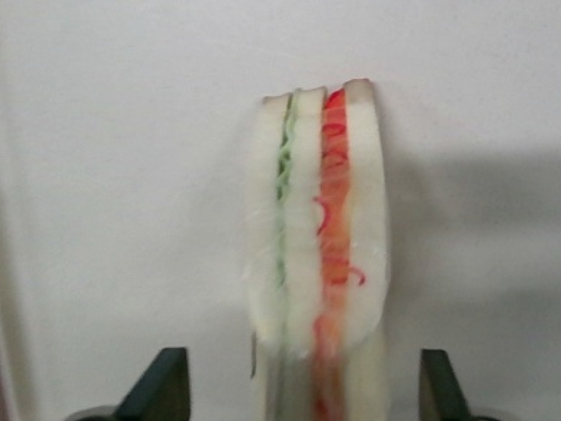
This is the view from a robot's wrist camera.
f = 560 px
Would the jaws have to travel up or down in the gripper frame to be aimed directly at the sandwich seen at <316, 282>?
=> Up
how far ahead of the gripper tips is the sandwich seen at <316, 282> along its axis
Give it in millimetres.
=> Roughly 18 millimetres
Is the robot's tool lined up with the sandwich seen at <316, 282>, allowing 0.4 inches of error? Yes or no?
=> No
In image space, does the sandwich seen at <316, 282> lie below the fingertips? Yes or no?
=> No
